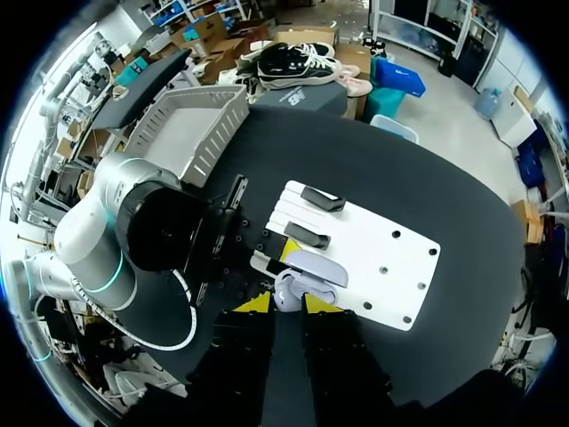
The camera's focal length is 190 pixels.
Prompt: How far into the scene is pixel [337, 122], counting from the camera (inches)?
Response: roughly 13.4 in

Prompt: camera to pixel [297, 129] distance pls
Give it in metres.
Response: roughly 0.351 m

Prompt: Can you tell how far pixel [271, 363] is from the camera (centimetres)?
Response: roughly 26.3 cm

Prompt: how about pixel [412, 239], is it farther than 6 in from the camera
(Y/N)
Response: Y

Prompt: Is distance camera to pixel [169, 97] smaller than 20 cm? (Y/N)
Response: N

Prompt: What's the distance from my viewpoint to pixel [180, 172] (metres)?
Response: roughly 0.381 m

